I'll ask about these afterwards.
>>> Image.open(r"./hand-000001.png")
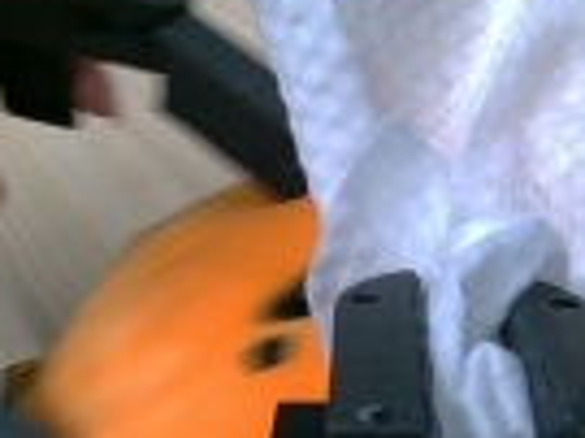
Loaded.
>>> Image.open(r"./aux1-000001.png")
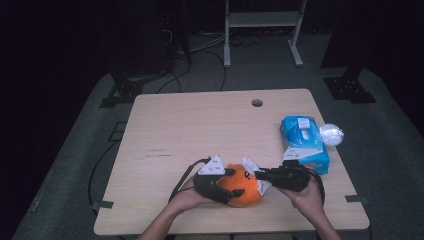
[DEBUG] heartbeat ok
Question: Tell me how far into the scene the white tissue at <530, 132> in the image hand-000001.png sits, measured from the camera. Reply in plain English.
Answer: The depth is 11.0cm.

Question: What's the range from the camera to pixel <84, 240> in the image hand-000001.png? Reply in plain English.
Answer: 33.1cm from the camera.

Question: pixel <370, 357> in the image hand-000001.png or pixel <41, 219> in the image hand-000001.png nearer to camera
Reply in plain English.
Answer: Pixel <370, 357> in the image hand-000001.png, it seems.

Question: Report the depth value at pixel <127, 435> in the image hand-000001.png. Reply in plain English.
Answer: Looks like 12.4cm.

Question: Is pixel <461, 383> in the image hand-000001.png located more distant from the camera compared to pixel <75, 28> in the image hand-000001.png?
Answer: no

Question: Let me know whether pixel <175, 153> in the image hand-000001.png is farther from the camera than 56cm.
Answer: no

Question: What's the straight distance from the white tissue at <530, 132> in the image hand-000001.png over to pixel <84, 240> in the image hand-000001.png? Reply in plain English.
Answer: The distance is about 24.3cm.

